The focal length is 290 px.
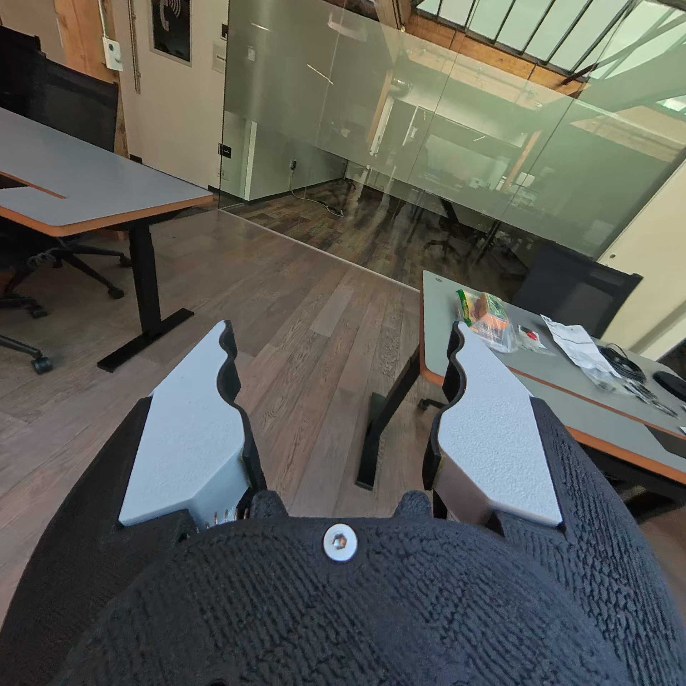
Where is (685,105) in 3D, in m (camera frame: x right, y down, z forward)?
(2.465, -1.705, 2.069)

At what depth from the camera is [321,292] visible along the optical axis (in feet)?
8.189

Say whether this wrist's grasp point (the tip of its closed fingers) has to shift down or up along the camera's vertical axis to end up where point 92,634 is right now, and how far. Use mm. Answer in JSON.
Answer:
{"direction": "down", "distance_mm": 55}

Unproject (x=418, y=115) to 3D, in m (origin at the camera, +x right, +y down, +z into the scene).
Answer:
(0.644, -1.932, 2.441)

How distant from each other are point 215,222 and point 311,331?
1870mm

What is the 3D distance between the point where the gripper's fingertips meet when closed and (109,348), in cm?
168.3

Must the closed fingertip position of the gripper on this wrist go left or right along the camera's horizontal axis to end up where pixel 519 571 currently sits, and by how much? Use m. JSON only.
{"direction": "right", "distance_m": 0.029}

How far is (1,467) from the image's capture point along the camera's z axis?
92.7cm

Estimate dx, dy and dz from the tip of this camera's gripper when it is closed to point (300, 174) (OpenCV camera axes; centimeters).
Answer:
(-72.1, -285.5, 474.7)

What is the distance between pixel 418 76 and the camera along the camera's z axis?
2313 mm

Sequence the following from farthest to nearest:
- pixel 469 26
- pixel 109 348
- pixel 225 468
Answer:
pixel 469 26 > pixel 109 348 > pixel 225 468

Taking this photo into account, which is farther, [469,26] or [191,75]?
[191,75]

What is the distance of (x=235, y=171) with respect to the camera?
11.614 feet

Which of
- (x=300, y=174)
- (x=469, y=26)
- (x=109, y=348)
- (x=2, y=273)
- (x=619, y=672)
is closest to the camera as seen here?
(x=619, y=672)

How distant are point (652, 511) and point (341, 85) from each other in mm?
3441

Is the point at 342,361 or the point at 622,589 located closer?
the point at 622,589

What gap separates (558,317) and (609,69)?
7.141ft

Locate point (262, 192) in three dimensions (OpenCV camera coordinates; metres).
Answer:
(-1.114, -2.067, 3.961)

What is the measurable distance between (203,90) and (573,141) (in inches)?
145.43

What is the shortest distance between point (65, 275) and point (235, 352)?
7.444ft

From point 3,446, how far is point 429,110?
3.287 meters

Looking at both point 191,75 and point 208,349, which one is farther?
point 191,75

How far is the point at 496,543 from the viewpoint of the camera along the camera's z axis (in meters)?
0.050

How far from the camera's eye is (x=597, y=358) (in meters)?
1.106

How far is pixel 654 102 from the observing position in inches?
82.39

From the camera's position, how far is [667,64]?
1.988m

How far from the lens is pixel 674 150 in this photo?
7.225 feet
